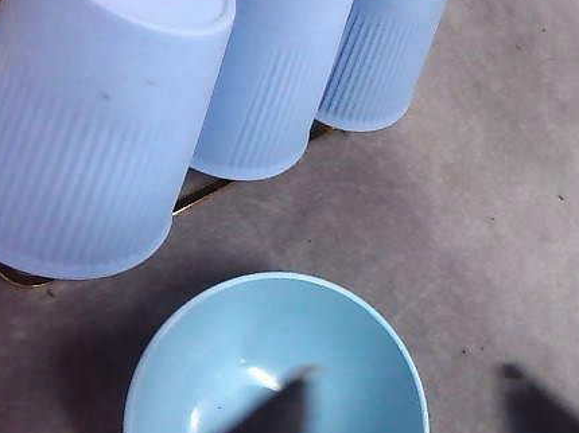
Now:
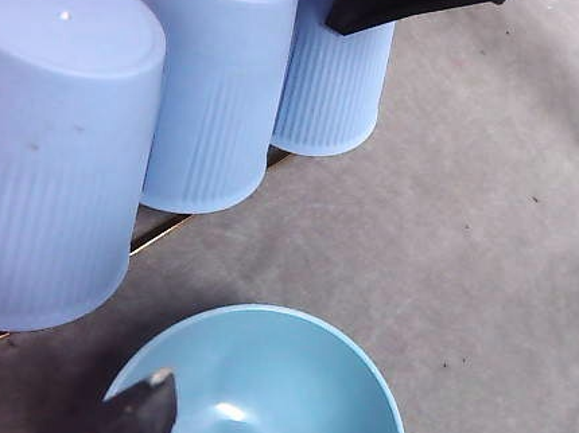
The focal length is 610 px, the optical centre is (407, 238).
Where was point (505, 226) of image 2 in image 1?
[530, 221]
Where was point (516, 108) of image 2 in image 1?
[547, 105]
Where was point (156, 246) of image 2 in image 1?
[194, 211]
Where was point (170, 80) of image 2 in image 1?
[230, 44]
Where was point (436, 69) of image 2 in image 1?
[472, 60]
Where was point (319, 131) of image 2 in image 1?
[358, 107]
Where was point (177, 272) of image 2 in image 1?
[211, 238]
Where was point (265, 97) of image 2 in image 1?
[318, 70]
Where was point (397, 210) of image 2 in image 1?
[426, 196]
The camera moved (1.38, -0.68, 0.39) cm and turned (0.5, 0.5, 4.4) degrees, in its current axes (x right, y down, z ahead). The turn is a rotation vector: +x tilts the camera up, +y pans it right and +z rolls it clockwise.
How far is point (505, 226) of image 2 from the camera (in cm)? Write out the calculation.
Match in image 1: (530, 221)
Lens distortion: small
Corrected for the turn = (530, 221) rotated by (-0.5, -0.5, -4.4) degrees = (523, 217)
Shift in x = 523 - 505 = 18 px
Pixels from centre = 523 - 407 = 116 px
Depth = (focal length × move right - pixels from centre × move ahead) / shift = (610 × 1.38 - 116 × 0.39) / 18 = (841.8 - 45.24) / 18 = 796.56 / 18 = 44.3 cm
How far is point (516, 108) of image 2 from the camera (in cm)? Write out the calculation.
Match in image 1: (547, 105)
Lens distortion: small
Corrected for the turn = (547, 105) rotated by (-0.5, -0.5, -4.4) degrees = (531, 101)
Shift in x = 531 - 516 = 15 px
Pixels from centre = 531 - 407 = 124 px
Depth = (focal length × move right - pixels from centre × move ahead) / shift = (610 × 1.38 - 124 × 0.39) / 15 = (841.8 - 48.36) / 15 = 793.44 / 15 = 52.9 cm
